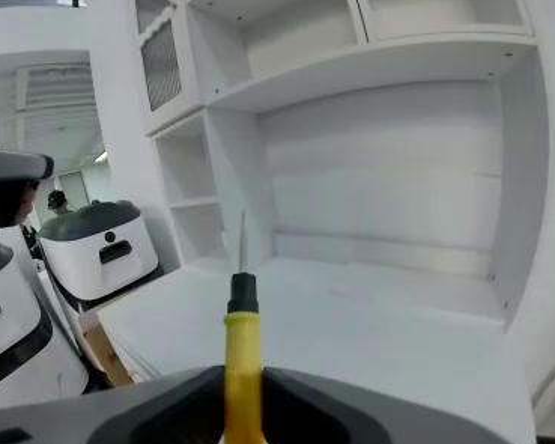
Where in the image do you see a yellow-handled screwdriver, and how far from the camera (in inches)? <245, 404>, 3.3 inches
